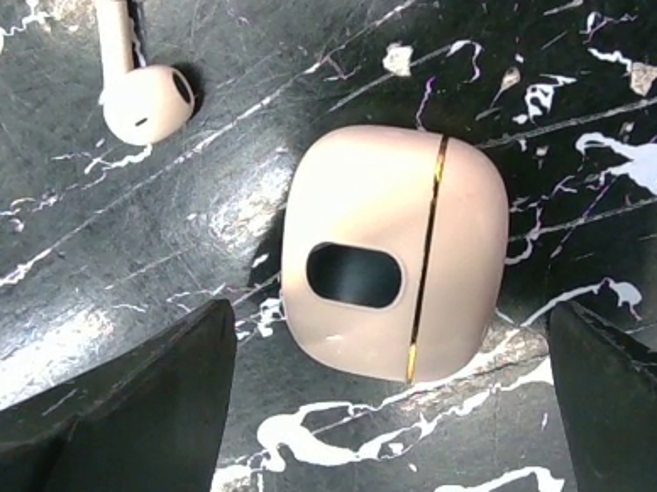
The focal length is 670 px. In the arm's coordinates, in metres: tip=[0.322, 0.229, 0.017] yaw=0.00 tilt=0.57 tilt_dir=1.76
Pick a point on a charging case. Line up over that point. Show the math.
Charging case: at (393, 247)
Where the gripper would land: (386, 311)
Error right in the image ≈ 0.004 m
Error up in the image ≈ 0.021 m
Image right, in the arm's axes = (cos(yaw), sin(yaw)) = (cos(0.00), sin(0.00)) = (1.000, 0.000)
Image up, in the arm's axes = (-sin(yaw), cos(yaw)) = (0.000, 1.000)
Move = error right · image right + error up · image up = 0.004 · (1.000, 0.000) + 0.021 · (0.000, 1.000) = (0.004, 0.021) m
Goal = tip + move = (0.322, 0.229) + (0.004, 0.021) = (0.326, 0.250) m
Length of the move = √(0.004² + 0.021²) = 0.021 m
Lined up before moving (within 0.02 m)? 0.021 ≥ 0.02, so no
